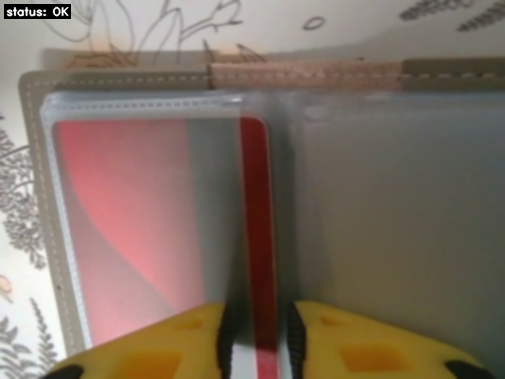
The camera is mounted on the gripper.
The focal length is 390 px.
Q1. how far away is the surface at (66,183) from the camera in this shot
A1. 9.8cm

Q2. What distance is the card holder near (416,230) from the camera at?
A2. 7.1cm

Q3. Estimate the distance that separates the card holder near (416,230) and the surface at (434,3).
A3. 4.1cm

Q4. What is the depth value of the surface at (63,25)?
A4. 10.6cm

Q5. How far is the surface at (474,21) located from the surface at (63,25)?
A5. 10.1cm

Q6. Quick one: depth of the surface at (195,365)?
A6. 6.5cm

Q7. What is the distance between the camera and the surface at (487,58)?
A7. 6.6cm

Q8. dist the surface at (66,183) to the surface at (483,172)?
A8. 9.1cm

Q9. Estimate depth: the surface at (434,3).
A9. 6.7cm

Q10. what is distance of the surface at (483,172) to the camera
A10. 6.5cm

